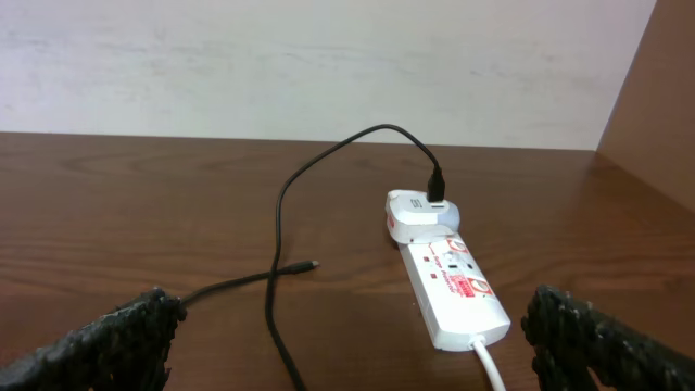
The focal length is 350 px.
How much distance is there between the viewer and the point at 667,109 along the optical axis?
539 mm

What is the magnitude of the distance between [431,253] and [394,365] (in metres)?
0.108

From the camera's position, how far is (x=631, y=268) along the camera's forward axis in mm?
375

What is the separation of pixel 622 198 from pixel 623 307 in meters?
0.264

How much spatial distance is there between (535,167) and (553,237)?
0.681 ft

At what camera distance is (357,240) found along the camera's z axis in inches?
15.09

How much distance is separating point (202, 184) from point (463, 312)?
35.4 centimetres

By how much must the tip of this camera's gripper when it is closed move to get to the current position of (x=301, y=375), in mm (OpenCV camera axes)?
(-30, 94, 154)

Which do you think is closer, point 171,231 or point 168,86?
point 171,231

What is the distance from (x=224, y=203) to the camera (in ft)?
1.407

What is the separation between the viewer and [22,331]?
0.268 meters

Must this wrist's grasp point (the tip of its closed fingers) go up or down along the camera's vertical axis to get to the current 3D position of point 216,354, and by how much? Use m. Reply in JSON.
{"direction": "down", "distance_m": 0.084}

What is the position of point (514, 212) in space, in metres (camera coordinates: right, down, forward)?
(0.223, 0.025, 0.461)

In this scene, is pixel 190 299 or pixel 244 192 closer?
pixel 190 299

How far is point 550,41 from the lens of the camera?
0.571 m

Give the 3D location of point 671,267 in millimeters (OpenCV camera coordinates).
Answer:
(358, 81, 382)

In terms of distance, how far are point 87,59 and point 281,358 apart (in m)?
0.527

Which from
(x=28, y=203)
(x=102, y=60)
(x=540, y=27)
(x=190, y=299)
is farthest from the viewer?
(x=540, y=27)

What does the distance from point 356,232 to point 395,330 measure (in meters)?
0.133

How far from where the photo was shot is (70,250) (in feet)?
1.134

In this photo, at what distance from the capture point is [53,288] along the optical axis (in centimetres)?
30.5

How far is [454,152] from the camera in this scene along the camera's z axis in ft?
2.033

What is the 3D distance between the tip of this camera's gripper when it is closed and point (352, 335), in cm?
20.0

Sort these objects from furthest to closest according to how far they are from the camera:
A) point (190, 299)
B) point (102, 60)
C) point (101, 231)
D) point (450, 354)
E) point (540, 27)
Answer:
1. point (540, 27)
2. point (102, 60)
3. point (101, 231)
4. point (190, 299)
5. point (450, 354)

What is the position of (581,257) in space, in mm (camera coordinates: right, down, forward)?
(262, 71, 385)

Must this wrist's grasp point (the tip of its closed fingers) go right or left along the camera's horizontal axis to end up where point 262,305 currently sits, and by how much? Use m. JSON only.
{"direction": "left", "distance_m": 0.070}
